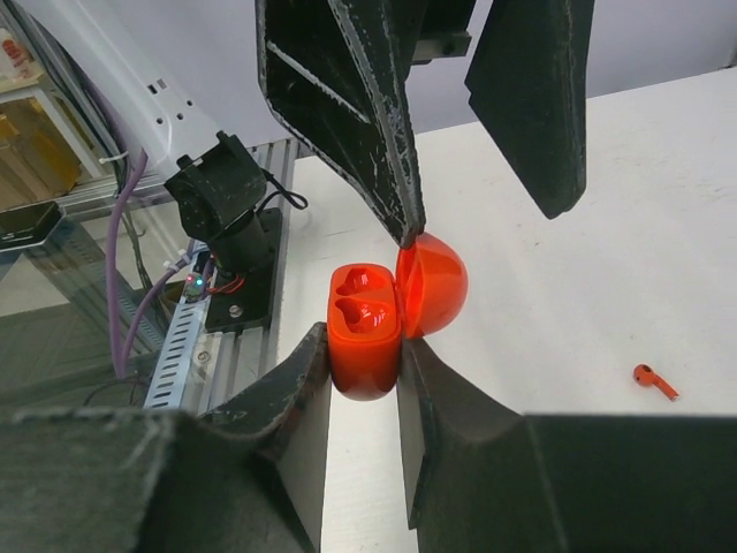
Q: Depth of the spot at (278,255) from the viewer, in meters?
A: approximately 0.53 m
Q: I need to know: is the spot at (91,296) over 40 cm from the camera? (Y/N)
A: Y
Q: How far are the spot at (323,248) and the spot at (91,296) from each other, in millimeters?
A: approximately 570 mm
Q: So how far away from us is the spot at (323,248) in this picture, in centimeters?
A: approximately 52 cm
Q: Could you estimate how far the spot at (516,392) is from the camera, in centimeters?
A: approximately 35 cm
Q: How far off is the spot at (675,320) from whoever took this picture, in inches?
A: approximately 14 in
